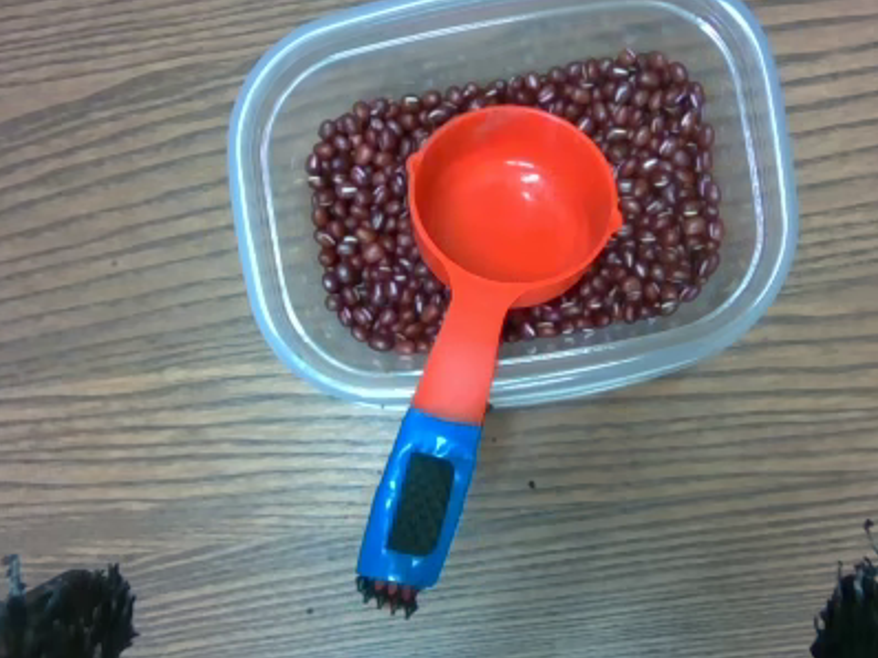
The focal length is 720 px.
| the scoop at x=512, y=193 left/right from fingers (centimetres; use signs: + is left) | -1.0 |
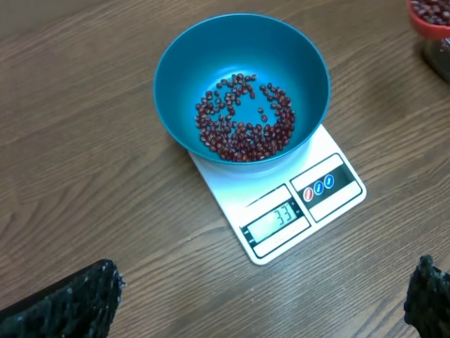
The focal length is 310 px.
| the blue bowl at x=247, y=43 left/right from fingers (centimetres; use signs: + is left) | +2.4 |
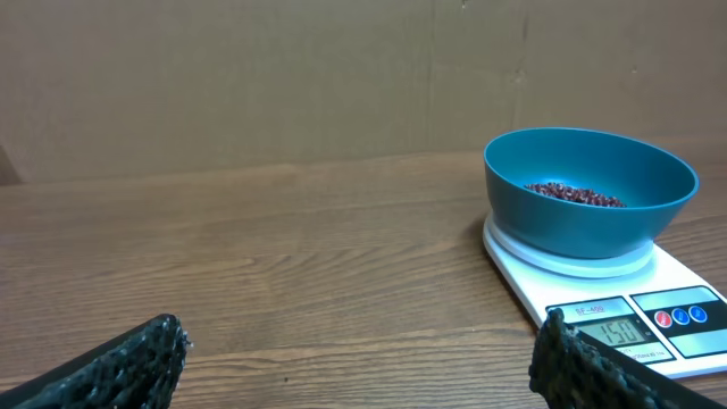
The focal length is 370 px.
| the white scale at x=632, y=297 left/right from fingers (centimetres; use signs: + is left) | -21.6 |
